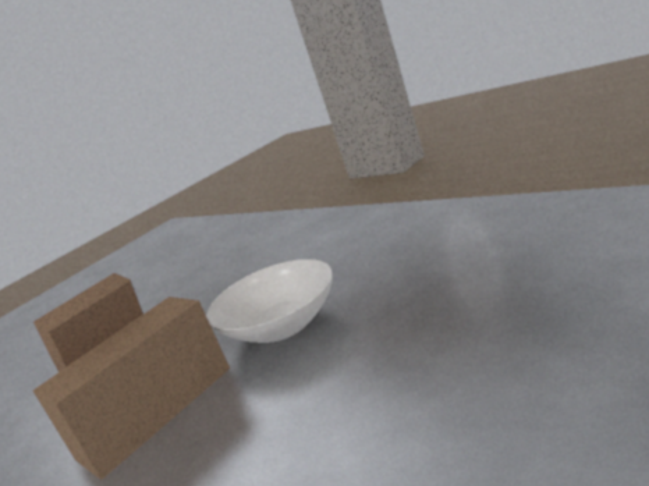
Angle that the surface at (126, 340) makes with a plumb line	90°
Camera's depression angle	20°
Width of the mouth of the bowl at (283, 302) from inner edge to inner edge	10.5 cm
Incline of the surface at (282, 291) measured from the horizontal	42°
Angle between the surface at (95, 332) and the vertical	13°
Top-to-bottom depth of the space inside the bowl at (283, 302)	2.7 cm
